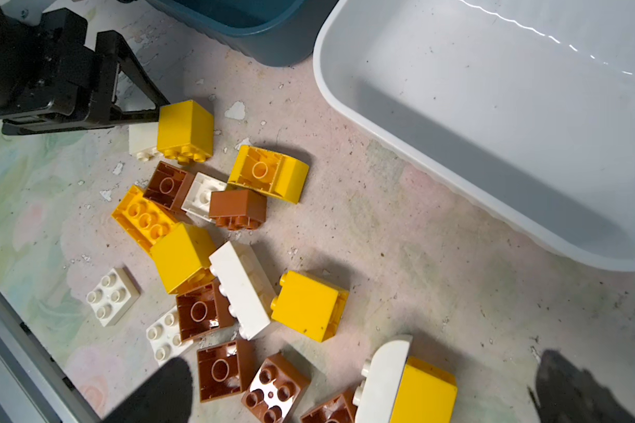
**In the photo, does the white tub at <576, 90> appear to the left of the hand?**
Nope.

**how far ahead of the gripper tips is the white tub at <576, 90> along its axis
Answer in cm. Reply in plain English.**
Only counting the approach direction, the white tub at <576, 90> is forward of the fingertip plane by 20 centimeters.

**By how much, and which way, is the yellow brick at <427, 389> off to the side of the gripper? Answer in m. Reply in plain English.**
Centering the tool tip on the yellow brick at <427, 389> calls for a sideways translation of 0.04 meters right.

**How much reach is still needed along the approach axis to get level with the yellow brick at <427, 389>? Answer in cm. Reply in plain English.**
The approach depth from the fingertips to the yellow brick at <427, 389> is about 7 centimeters.

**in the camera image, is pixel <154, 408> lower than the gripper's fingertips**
Yep.

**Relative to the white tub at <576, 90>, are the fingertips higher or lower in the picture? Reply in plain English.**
The fingertips are lower in the picture.

